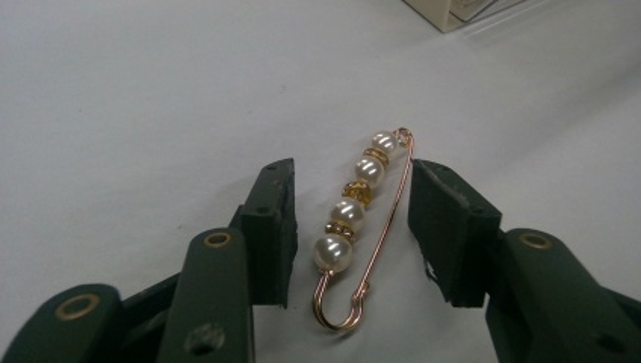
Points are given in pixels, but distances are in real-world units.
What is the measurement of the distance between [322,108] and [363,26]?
0.061 m

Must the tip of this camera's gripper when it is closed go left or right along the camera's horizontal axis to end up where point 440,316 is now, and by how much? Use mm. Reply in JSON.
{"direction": "right", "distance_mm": 25}

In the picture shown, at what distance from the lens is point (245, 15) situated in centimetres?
16.4

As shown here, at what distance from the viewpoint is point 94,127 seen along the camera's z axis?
0.123 metres

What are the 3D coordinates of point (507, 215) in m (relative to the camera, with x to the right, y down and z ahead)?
(0.064, 0.012, 0.112)

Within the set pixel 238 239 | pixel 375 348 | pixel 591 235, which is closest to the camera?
pixel 238 239

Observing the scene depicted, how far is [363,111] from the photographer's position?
0.440ft

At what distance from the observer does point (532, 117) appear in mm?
137

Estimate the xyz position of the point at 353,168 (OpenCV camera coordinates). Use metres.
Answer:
(0.012, -0.005, 0.119)

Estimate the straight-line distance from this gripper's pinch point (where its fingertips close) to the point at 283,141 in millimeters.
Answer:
34

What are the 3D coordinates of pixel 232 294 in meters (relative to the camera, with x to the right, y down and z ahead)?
(-0.015, 0.019, 0.054)

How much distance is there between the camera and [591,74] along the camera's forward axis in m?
0.154

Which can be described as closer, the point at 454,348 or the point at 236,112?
the point at 454,348

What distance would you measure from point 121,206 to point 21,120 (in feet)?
0.195

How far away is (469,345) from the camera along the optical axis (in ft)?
0.296

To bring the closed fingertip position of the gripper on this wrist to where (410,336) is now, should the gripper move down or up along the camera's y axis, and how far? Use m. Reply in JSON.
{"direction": "down", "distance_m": 0.036}

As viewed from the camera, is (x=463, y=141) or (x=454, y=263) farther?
(x=463, y=141)

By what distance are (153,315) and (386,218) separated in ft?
0.238

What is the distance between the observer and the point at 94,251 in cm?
9.9

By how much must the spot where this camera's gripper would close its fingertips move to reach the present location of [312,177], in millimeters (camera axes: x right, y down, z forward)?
(-13, -9, 3)

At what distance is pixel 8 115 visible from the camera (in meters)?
0.124

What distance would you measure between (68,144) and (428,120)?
0.449 ft

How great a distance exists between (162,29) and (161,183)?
8.8 cm

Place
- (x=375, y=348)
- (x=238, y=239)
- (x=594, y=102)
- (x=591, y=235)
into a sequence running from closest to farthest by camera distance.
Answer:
1. (x=238, y=239)
2. (x=375, y=348)
3. (x=591, y=235)
4. (x=594, y=102)

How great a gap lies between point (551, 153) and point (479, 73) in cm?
4.8

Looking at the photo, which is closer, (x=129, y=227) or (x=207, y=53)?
(x=129, y=227)

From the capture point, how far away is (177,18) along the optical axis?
0.160 meters
